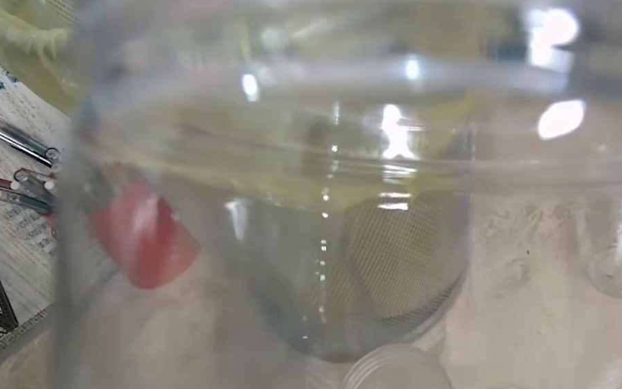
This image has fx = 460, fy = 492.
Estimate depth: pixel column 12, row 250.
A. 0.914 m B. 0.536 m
B. 0.536 m
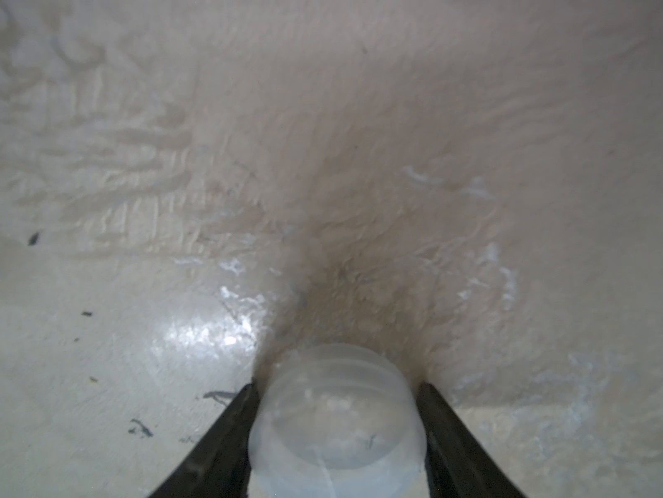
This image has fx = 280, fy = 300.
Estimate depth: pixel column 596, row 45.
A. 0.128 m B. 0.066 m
B. 0.066 m
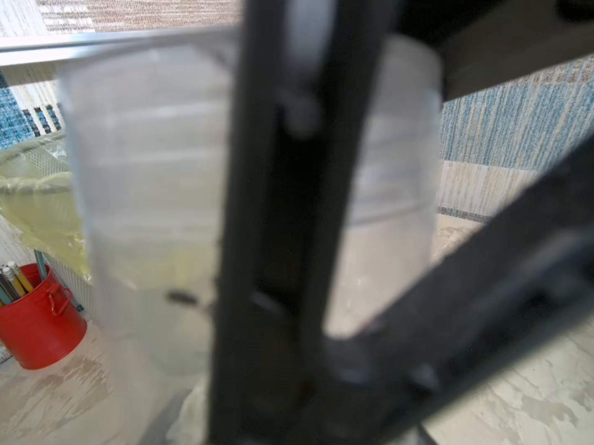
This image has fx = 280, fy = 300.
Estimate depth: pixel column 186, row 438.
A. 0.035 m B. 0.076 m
B. 0.076 m
